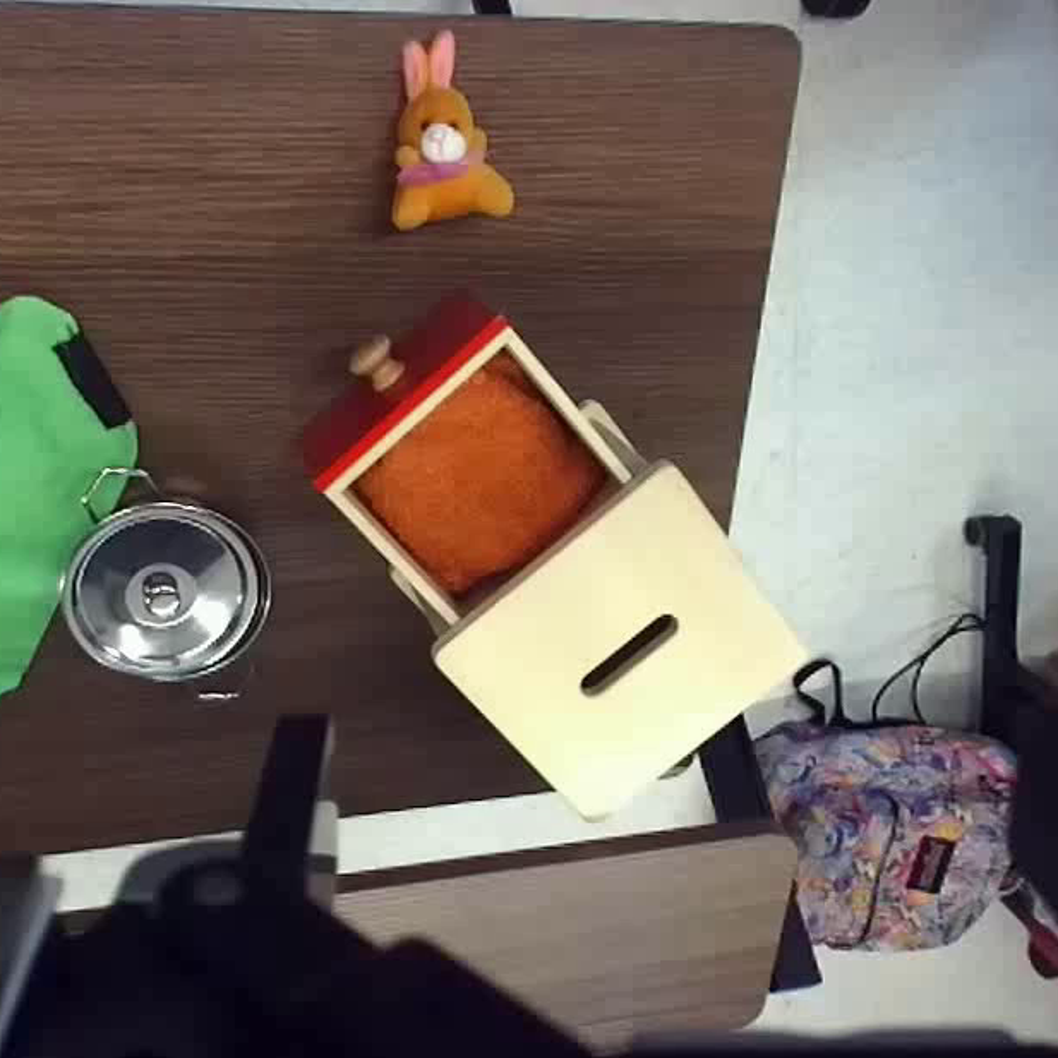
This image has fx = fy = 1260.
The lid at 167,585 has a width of 4 inches.
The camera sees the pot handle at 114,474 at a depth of 25 inches.
